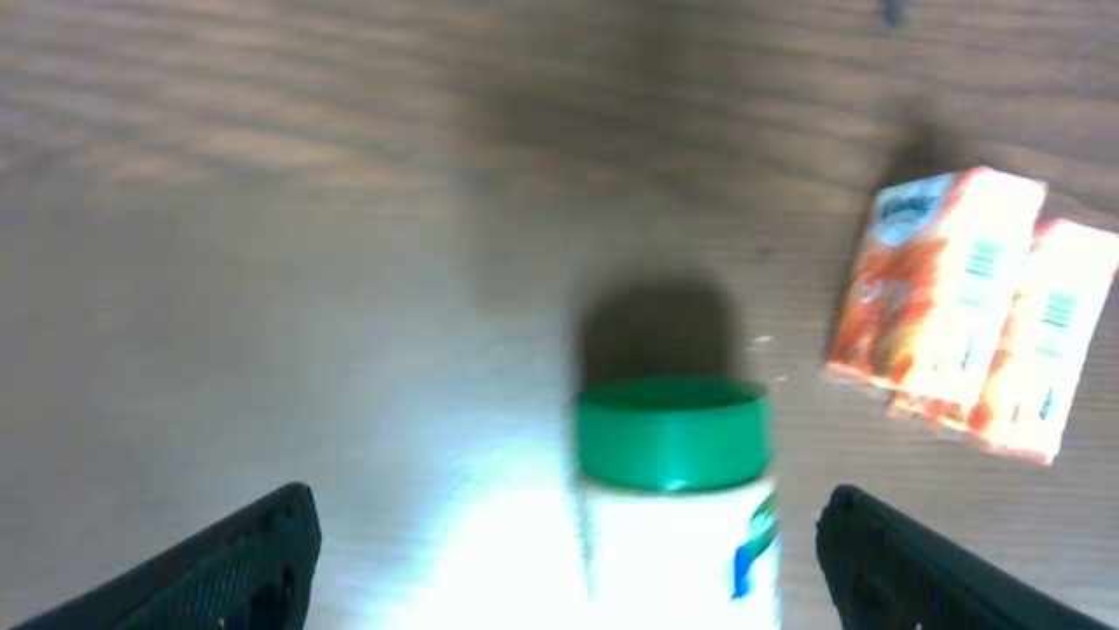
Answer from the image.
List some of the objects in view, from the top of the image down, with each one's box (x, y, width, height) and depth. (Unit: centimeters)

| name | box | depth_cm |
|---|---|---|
| orange and white box | [827, 168, 220, 254] | 17.4 |
| orange and white box | [962, 220, 157, 244] | 17.6 |

